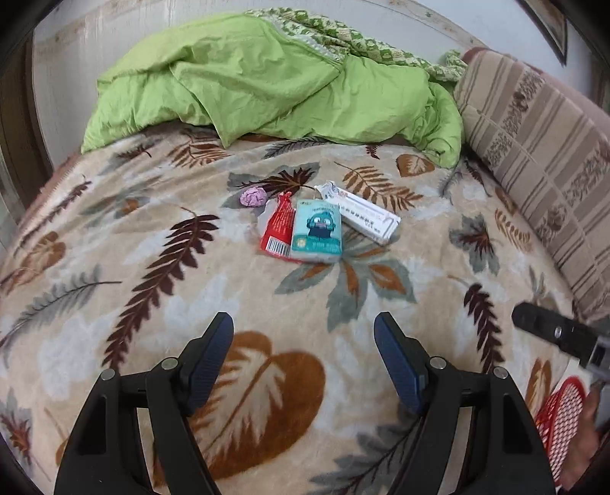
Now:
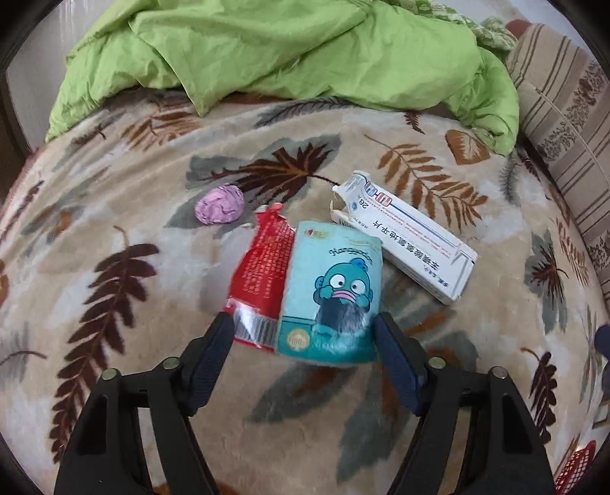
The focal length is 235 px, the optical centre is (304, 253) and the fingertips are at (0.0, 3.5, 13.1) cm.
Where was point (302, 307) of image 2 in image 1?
[301, 230]
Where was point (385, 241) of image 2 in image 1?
[342, 212]
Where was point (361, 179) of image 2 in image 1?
[329, 184]
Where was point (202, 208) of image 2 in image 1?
[244, 197]
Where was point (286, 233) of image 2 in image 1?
[292, 209]
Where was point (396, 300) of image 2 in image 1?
[351, 240]
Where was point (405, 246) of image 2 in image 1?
[354, 214]
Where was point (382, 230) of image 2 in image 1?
[341, 207]
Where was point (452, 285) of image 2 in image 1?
[383, 232]
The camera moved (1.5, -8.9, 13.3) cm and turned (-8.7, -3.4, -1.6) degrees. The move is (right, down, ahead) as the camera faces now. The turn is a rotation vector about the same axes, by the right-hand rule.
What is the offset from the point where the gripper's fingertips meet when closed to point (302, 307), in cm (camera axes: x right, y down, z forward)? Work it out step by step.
Same point in image 1: (301, 230)
Lens distortion: small
With the camera's turn undone = (301, 230) rotated by (8.7, 3.4, 1.6) degrees = (316, 193)
Parallax in y = 193 − 307 = -114 px
Pixels from centre = 193 − 253 = -60 px
Depth = (focal length × move down − pixels from centre × move ahead) ÷ parallax = (235 × (-8.9) − (-60) × 13.3) ÷ (-114) = (-2091.5 − (-798)) ÷ (-114) = -1293.5 ÷ (-114) = 11.3 cm
Right of the camera = (x − centre x) × depth ÷ focal length = (302 − 304) × 11.3 ÷ 235 = -0.1 cm
Down from the camera = (y − centre y) × depth ÷ focal length = (307 − 253) × 11.3 ÷ 235 = 2.6 cm
Offset = (right, down, depth) − fingertips = (-0.1, 2.6, 11.3) − (0.0, 3.5, 13.1) = (-0.1, -0.9, -1.8) cm
Between the fingers? maybe
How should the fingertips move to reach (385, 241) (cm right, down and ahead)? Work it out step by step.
Same point in image 1: (342, 212)
Lens distortion: small
With the camera's turn undone = (342, 212) rotated by (8.7, 3.4, 1.6) degrees = (360, 175)
Parallax in y = 175 − 241 = -66 px
Pixels from centre = 175 − 253 = -78 px
Depth = (focal length × move down − pixels from centre × move ahead) ÷ parallax = (235 × (-8.9) − (-78) × 13.3) ÷ (-66) = (-2091.5 − (-1037.4)) ÷ (-66) = -1054.1 ÷ (-66) = 16.0 cm
Right of the camera ≈ 5.7 cm
Down from the camera ≈ -0.9 cm
Offset = (right, down, depth) − fingertips = (5.7, -0.9, 16.0) − (0.0, 3.5, 13.1) = (5.7, -4.4, 2.9) cm
Between the fingers? no
